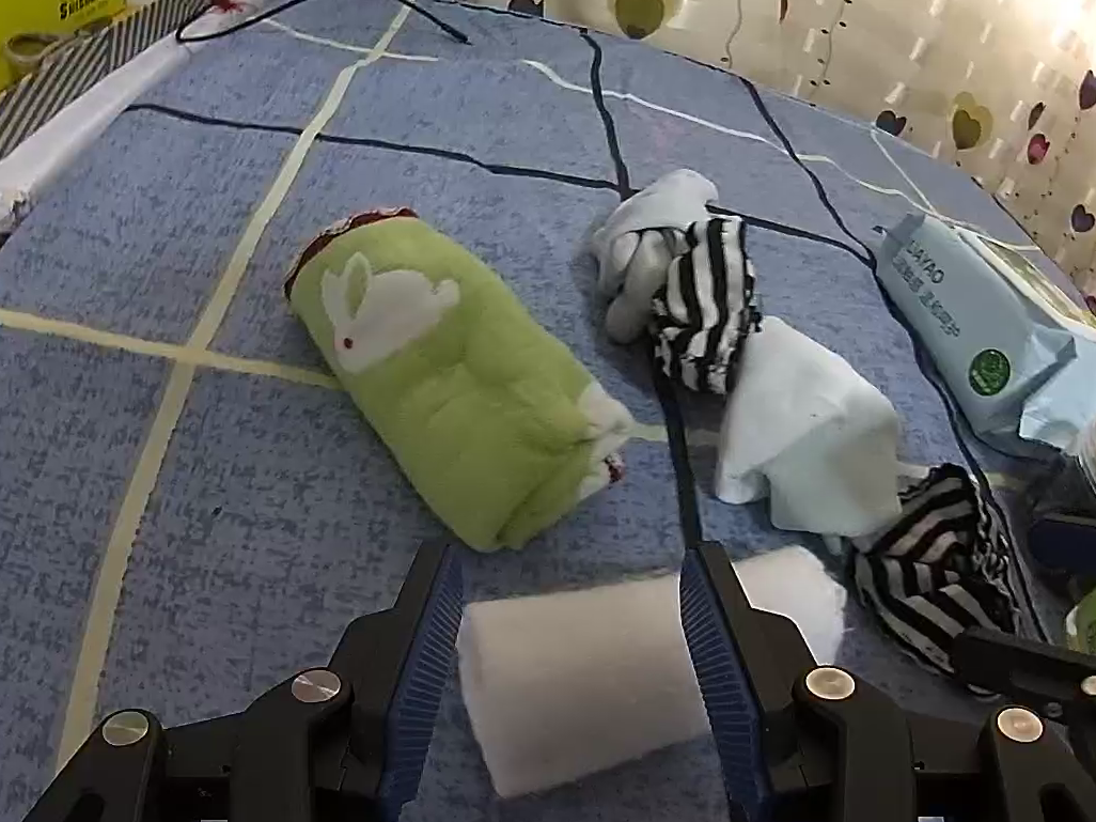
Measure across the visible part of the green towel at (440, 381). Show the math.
Actual size ≈ 5.6 cm
Edges: (382, 438), (521, 304)
Size in pixels = sqrt((521 - 382)^2 + (438 - 304)^2) = 193 px
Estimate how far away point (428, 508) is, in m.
0.178
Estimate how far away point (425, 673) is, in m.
0.088
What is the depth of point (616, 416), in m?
0.179
